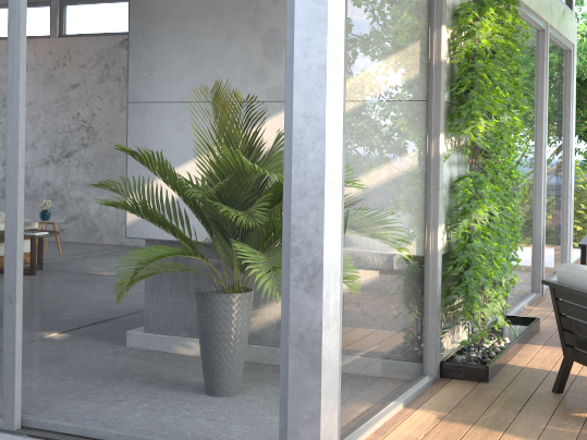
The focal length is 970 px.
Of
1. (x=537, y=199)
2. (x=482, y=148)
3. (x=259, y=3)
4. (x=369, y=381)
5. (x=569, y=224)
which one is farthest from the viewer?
(x=569, y=224)

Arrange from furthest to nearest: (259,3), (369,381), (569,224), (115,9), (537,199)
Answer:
(569,224) → (537,199) → (369,381) → (115,9) → (259,3)

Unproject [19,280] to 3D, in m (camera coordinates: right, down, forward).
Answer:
(-1.34, 0.29, 4.70)

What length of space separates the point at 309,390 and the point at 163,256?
928 millimetres

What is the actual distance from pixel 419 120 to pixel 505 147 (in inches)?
49.4

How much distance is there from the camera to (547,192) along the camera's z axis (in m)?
10.00

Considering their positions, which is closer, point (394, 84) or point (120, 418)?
point (120, 418)

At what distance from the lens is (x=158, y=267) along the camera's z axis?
4.47m

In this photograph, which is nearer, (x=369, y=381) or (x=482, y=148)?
(x=369, y=381)

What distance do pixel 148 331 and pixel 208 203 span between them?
68 centimetres

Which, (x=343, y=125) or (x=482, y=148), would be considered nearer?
(x=343, y=125)

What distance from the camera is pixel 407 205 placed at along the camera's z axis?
5.36 metres

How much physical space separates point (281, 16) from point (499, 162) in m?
3.22

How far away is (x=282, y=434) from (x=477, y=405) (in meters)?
1.51

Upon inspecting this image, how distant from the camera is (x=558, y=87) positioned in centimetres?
1050

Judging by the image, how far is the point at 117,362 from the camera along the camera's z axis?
15.1ft

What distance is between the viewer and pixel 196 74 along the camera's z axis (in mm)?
4334

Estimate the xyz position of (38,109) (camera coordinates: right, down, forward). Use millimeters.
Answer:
(-1254, -543, 4688)

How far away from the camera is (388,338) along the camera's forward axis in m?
5.12

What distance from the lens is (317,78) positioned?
4007 millimetres

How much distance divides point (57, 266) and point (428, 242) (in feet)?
7.35

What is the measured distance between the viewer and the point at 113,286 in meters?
4.57

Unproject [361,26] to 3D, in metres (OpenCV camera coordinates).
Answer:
(0.32, -0.91, 4.53)
